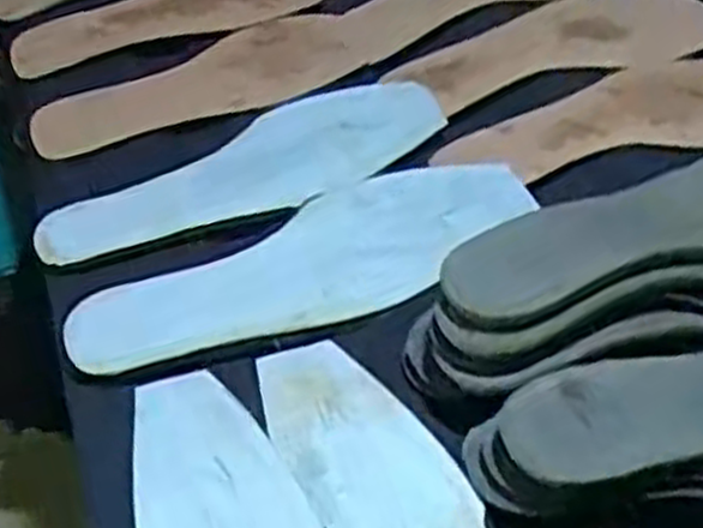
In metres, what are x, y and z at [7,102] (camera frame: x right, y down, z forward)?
(-0.421, -0.198, 1.091)

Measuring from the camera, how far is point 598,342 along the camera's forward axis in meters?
0.45

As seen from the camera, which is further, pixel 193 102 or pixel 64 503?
pixel 64 503

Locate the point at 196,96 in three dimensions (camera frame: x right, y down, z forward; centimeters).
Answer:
(-10.8, -11.6, 63.0)

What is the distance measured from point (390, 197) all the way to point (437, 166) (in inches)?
1.66

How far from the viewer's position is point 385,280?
521mm

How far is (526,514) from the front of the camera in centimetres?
41.5

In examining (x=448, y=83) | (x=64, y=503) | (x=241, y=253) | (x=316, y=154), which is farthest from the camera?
(x=64, y=503)

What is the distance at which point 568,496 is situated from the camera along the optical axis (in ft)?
1.35

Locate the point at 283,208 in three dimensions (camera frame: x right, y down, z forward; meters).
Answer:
(-0.042, -0.034, 0.560)

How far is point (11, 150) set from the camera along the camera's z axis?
1023mm

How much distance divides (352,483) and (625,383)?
0.13 metres

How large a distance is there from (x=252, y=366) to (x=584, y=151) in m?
0.26

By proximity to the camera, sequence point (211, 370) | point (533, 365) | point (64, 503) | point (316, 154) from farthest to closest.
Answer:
point (64, 503) → point (316, 154) → point (211, 370) → point (533, 365)

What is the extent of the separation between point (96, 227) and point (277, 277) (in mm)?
123

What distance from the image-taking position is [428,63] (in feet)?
2.16

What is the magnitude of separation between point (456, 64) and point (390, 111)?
0.07 m

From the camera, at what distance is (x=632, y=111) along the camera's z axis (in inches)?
24.14

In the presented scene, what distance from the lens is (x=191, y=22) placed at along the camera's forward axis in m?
0.67

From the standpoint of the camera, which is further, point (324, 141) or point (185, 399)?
point (324, 141)

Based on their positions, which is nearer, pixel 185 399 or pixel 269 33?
pixel 185 399

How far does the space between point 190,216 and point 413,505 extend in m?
0.23

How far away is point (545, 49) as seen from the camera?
660mm
